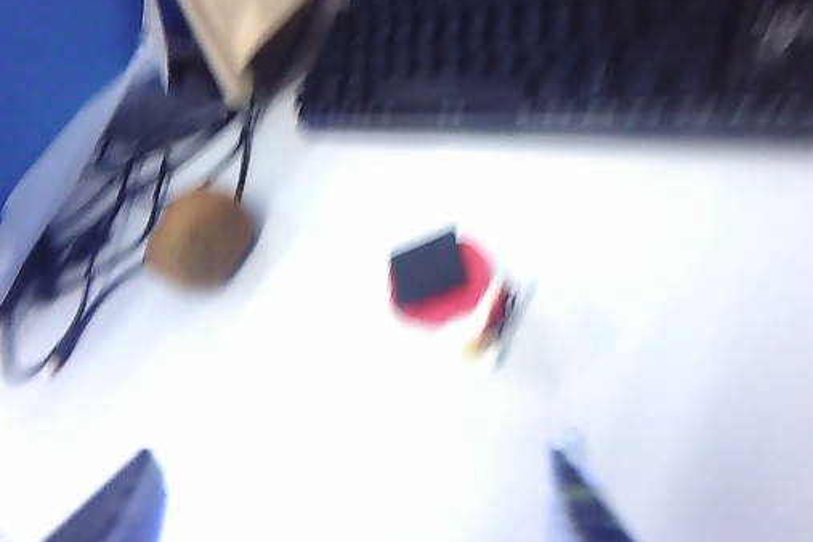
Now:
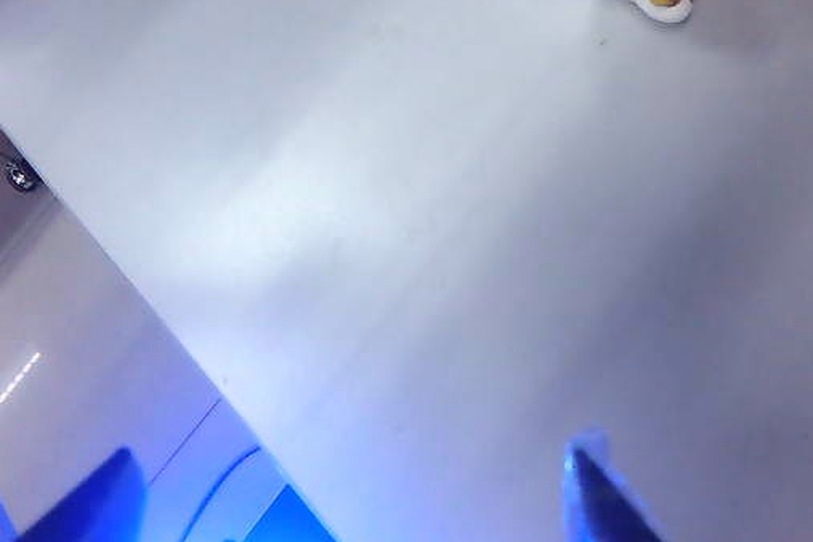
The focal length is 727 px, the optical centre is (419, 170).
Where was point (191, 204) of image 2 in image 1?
out of view
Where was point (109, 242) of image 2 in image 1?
out of view
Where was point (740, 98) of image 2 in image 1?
[545, 414]
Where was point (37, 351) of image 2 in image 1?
out of view
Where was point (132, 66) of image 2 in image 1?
[94, 448]
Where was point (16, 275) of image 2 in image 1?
out of view
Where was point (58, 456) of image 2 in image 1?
out of view
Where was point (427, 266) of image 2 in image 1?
out of view
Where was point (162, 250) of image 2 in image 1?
out of view
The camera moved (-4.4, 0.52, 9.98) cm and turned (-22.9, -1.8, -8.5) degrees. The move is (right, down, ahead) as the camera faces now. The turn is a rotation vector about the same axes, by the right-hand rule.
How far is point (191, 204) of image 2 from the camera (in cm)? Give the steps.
In image 1: out of view, so can't triangulate
Depth ≈ 31.4 cm
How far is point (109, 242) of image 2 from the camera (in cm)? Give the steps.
In image 1: out of view, so can't triangulate
Depth ≈ 32.8 cm
